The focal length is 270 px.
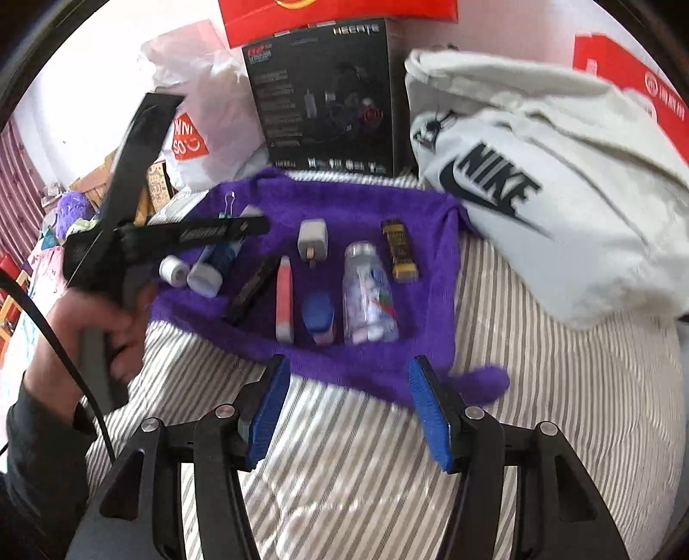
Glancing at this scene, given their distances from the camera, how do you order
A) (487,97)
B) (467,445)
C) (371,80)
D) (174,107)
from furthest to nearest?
(371,80), (487,97), (174,107), (467,445)

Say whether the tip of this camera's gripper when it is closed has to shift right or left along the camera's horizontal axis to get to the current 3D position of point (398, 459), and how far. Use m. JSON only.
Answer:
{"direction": "right", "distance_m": 0.030}

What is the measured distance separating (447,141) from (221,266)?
0.269m

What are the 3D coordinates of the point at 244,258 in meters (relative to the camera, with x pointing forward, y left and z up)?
(0.273, 0.117, 0.038)

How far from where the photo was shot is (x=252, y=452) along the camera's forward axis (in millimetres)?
65

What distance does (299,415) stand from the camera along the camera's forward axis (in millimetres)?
173

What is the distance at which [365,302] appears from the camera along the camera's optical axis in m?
0.191

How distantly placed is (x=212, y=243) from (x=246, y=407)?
104 millimetres

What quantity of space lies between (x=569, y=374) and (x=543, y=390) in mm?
34

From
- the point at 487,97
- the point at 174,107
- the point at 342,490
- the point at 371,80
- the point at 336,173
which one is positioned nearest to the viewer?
the point at 174,107

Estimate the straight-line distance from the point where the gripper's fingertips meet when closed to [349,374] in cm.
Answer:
2.5

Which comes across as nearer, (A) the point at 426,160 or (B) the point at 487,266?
(B) the point at 487,266

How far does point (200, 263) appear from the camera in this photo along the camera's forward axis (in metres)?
0.227

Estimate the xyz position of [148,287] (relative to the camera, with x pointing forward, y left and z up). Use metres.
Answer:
(0.139, 0.134, 0.004)

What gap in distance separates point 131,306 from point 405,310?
20.2 cm

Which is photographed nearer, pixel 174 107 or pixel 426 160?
pixel 174 107

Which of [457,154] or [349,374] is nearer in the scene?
[349,374]

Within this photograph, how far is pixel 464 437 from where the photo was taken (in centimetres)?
6.8

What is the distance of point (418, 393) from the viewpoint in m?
0.103

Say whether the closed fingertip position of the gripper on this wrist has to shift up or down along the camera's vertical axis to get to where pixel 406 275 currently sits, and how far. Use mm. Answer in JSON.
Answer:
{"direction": "up", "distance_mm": 51}

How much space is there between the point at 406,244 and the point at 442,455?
0.203 m

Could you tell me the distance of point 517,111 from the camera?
170mm

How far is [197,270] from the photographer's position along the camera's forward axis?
222 mm

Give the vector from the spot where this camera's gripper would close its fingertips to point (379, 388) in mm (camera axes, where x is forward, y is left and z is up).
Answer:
(19, -16, -20)

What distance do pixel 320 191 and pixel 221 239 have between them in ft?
0.597

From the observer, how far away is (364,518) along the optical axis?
123mm

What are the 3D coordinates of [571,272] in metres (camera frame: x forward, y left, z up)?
(0.151, -0.170, 0.016)
